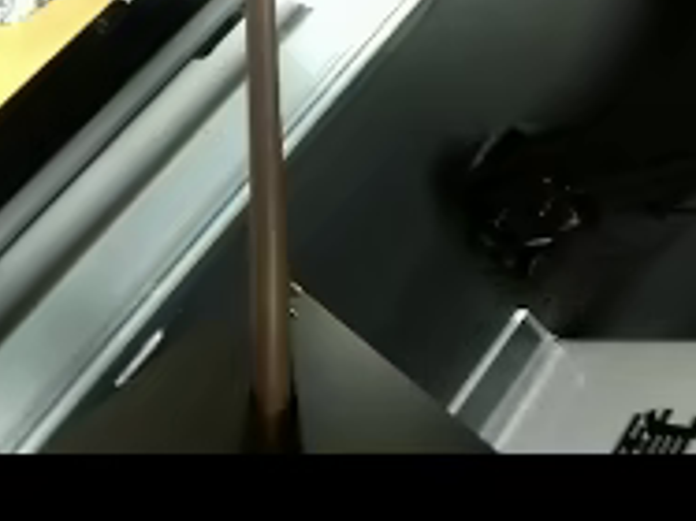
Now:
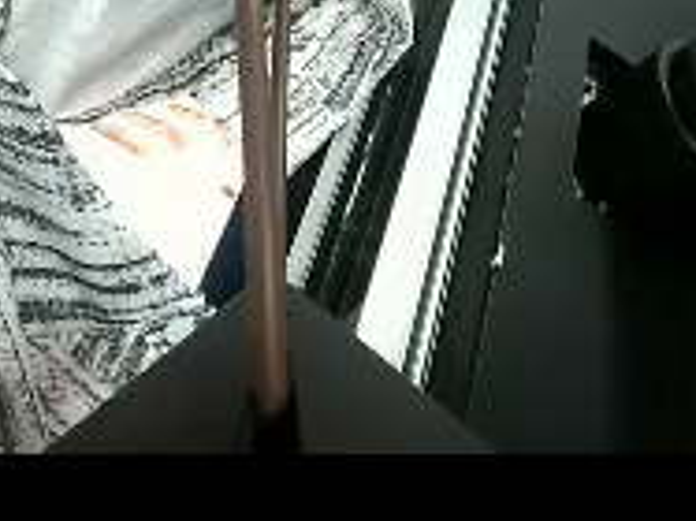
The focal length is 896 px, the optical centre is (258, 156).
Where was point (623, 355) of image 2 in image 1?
[617, 5]
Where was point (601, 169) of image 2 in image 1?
out of view
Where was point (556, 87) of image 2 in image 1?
out of view
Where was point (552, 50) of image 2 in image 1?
out of view
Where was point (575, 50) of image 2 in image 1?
out of view
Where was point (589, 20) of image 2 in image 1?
out of view
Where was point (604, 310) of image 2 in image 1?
out of view
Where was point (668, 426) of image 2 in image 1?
[631, 70]
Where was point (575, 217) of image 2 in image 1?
out of view
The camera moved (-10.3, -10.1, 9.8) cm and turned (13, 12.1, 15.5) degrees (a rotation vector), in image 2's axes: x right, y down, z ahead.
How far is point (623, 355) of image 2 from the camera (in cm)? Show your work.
Same point in image 1: (617, 5)
Lens distortion: small
Without the rotation = (617, 5) rotated by (-13, -12.1, -15.5) degrees = (386, 152)
Disparity in x = 386 - 623 = -237 px
Pixels from centre = 386 - 258 = 128 px
Depth = (focal length * move right - pixels from centre * move ahead) / disparity = (896 * (-10.3) - 128 * 9.8) / (-237) = (-9228.8 - 1254.4) / (-237) = -10483.2 / (-237) = 44.2 cm
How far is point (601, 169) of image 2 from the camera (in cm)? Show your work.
Same point in image 1: out of view, so can't triangulate
Estimated depth: about 49.1 cm
